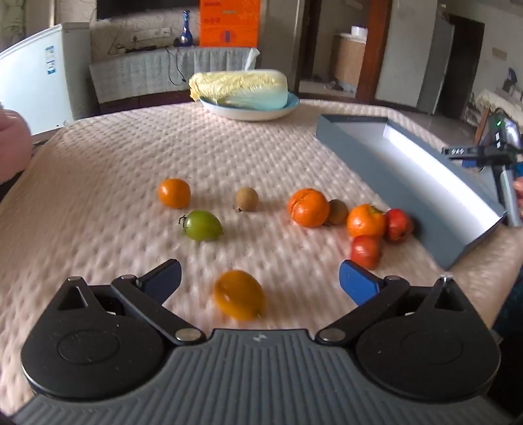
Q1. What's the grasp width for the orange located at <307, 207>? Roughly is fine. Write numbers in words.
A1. three centimetres

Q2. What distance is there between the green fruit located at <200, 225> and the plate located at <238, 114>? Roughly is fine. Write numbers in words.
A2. twenty-three centimetres

